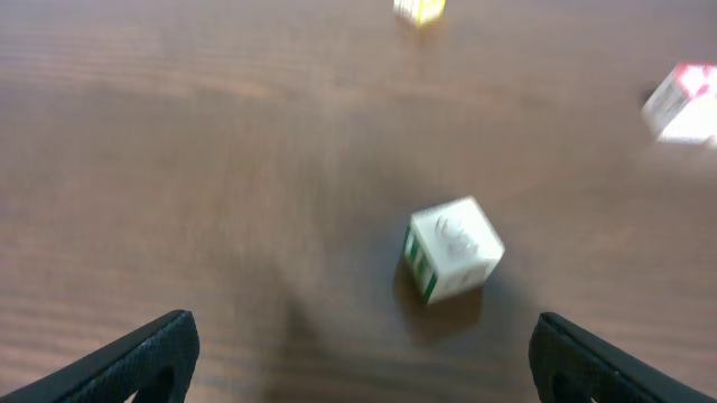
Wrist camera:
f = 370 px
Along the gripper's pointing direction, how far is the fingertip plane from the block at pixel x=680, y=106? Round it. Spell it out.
Fifteen centimetres
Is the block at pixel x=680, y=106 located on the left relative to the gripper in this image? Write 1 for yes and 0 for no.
0
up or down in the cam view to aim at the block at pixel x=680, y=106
Up
